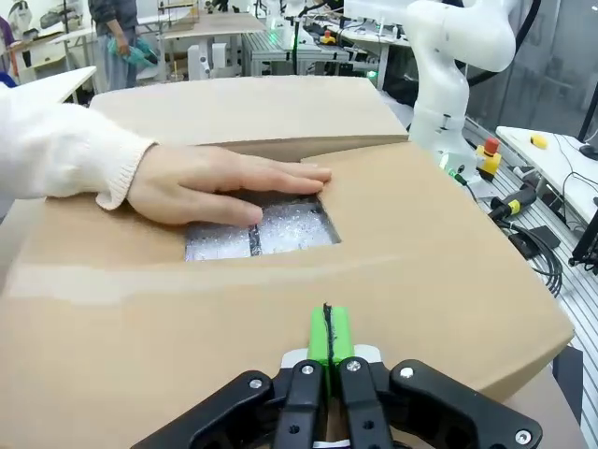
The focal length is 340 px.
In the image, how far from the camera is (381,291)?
174 millimetres

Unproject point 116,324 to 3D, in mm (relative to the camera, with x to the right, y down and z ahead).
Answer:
(-88, 47, 144)

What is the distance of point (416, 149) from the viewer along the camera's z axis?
321mm

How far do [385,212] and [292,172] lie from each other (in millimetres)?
77

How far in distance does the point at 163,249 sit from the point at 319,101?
229mm

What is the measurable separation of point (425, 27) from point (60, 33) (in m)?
3.76

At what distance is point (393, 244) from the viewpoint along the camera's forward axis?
0.21 m

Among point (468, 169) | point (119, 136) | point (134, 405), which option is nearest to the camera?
point (134, 405)

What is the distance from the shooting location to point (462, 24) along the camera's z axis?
47.9cm

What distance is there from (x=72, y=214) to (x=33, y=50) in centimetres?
383.0

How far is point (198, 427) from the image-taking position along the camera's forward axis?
2.95 inches

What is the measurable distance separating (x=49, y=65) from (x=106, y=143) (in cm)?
368.5

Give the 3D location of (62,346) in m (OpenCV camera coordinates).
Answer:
(-0.114, 0.057, 0.129)

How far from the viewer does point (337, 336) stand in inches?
4.82

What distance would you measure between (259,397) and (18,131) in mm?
278

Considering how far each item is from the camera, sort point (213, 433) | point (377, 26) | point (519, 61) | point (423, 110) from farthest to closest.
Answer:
point (519, 61) > point (377, 26) > point (423, 110) > point (213, 433)

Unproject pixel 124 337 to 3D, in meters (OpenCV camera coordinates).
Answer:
(-0.081, 0.051, 0.139)

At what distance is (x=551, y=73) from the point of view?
6.767 ft

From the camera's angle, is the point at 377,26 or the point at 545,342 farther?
the point at 377,26

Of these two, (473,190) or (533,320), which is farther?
(473,190)

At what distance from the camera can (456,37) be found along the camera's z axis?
1.642ft

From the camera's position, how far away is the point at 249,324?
0.15 m

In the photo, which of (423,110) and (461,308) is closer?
(461,308)
